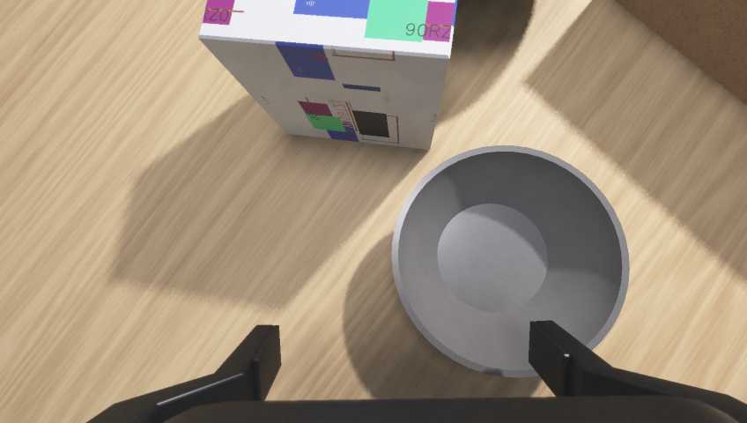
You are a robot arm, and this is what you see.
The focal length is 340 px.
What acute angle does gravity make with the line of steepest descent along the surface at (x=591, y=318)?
30°
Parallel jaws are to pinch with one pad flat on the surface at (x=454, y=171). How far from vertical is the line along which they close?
60°
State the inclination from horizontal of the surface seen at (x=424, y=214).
52°
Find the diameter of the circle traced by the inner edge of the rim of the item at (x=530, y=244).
0.094 m
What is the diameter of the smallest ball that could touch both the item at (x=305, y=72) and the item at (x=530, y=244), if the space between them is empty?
0.016 m
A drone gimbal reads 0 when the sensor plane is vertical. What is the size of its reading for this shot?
80°
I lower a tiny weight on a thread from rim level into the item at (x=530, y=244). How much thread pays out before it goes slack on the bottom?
0.026 m
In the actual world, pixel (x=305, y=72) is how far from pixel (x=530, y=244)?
0.133 m
